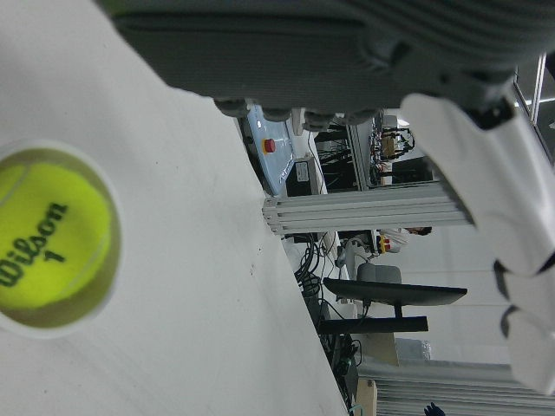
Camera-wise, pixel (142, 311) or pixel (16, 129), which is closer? pixel (16, 129)
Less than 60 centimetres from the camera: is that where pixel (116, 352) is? yes
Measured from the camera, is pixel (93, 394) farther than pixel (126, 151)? no
